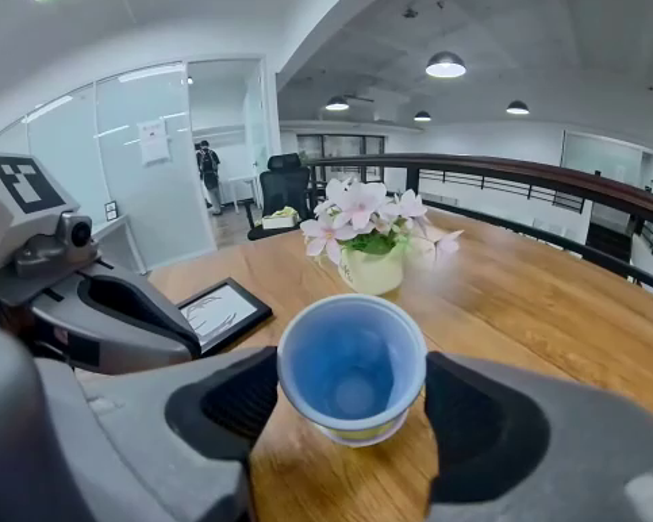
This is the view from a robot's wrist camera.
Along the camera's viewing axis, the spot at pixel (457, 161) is 2.3 feet out.
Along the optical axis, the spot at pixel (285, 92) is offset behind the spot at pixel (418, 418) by 12.7 feet.
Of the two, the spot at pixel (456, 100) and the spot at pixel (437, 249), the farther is the spot at pixel (456, 100).
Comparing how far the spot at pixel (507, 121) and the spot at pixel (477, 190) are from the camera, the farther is the spot at pixel (477, 190).
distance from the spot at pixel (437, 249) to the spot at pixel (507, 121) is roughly 19.8 feet
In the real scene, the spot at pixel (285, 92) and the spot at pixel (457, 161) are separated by 16.9 feet, point to point.
